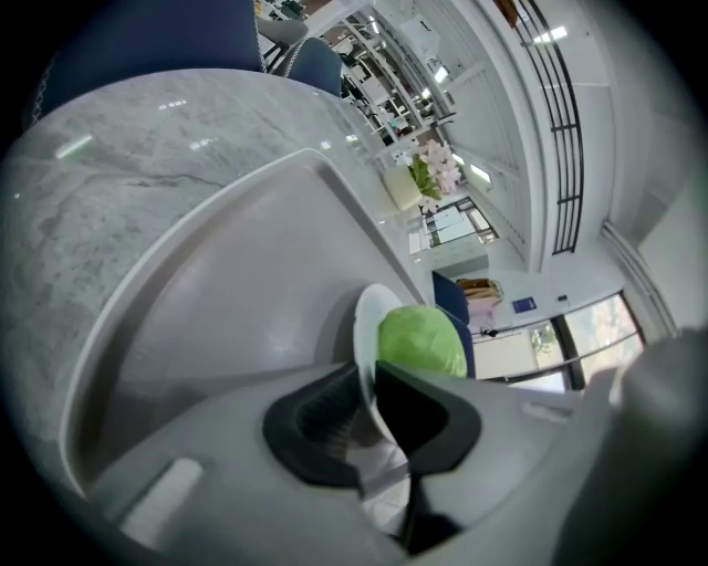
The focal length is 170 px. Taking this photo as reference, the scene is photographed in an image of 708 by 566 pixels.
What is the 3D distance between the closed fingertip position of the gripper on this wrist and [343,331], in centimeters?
3.7

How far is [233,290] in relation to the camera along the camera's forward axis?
77mm

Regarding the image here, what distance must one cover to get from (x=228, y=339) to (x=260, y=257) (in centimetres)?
5.2

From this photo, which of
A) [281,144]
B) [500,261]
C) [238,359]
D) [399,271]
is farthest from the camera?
[500,261]

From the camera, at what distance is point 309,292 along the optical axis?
0.391 feet

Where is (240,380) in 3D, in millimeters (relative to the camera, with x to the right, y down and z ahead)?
(-62, 51, 66)

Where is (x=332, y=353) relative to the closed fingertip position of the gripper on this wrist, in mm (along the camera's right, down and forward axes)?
(-31, 1, 10)

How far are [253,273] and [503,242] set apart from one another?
507.0cm

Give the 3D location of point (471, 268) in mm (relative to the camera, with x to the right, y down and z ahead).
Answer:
(2629, -323, 3592)

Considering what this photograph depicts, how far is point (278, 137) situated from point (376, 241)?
171mm

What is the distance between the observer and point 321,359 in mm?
111

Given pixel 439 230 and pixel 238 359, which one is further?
pixel 439 230

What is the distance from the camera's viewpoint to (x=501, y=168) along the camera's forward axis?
2.50 m

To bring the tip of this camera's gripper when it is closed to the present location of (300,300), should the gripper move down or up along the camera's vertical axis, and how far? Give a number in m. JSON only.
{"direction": "up", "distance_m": 0.040}

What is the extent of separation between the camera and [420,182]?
0.40m

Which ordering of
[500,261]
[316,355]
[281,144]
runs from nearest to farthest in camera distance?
[316,355] < [281,144] < [500,261]

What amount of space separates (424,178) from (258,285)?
1.489 feet

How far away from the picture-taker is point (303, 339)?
0.10 metres

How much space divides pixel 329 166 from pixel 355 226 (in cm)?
7.3

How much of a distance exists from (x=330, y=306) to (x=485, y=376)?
3801mm

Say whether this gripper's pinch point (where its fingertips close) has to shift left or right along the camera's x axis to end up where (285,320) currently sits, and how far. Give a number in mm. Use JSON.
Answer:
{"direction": "left", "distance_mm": 56}

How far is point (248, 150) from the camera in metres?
0.10

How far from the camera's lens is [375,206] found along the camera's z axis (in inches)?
12.15

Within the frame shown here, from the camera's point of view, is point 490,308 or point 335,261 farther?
point 490,308

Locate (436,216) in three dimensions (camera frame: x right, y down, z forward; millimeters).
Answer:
(2515, -2226, 5191)

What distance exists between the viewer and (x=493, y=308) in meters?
2.80

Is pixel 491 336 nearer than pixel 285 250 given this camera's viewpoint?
No
